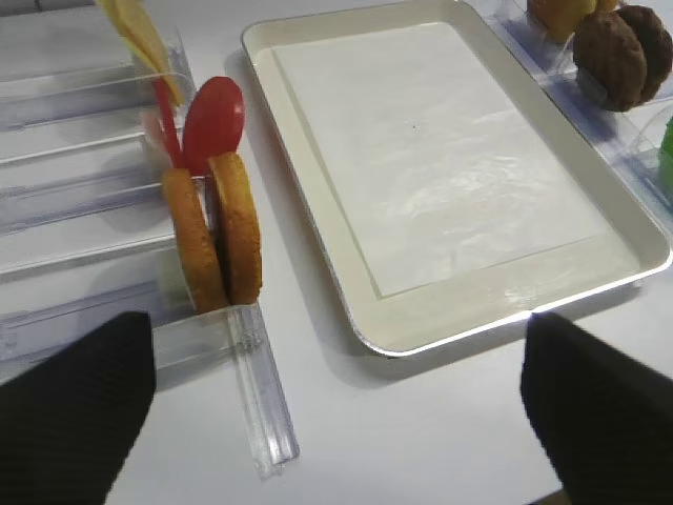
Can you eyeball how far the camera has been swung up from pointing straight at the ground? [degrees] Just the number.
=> 32
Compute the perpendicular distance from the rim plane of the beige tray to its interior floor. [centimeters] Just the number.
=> 1.7
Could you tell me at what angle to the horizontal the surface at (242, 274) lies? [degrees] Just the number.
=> 67
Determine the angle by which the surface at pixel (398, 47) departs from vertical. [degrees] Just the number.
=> 89
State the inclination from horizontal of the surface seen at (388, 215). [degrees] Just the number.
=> 1
